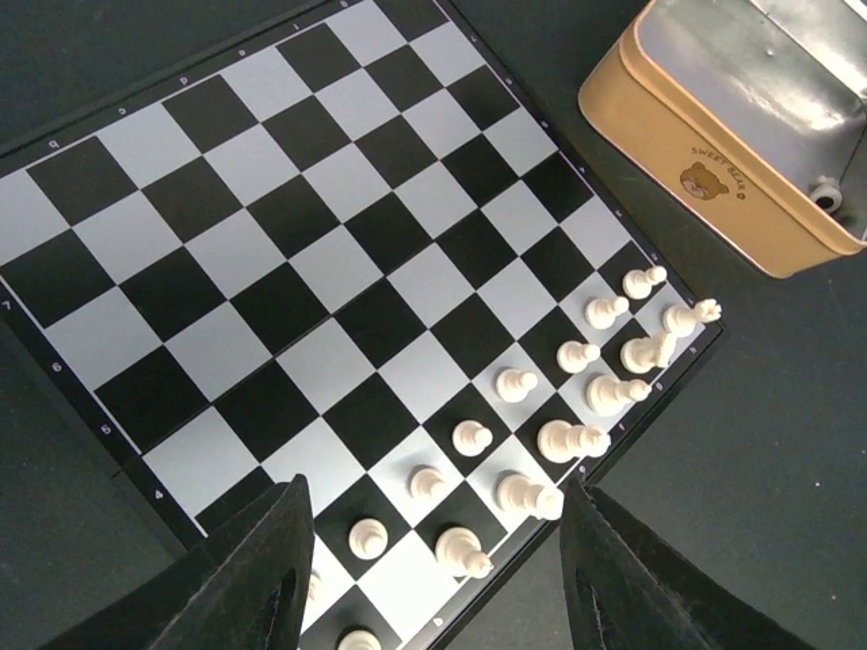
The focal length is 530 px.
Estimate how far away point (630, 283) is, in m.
0.280
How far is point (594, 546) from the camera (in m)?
0.076
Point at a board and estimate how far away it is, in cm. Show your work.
Pixel: (281, 263)
Edge pixels: (155, 85), (537, 539)
Size in pixels = √((537 - 155)² + (539 - 85)²) = 593 px
Actual size ≈ 27.4 cm
Distance = focal length · actual size / size in pixels = 530 · 27.4 / 593 = 24.5 cm
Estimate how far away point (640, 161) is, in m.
0.322
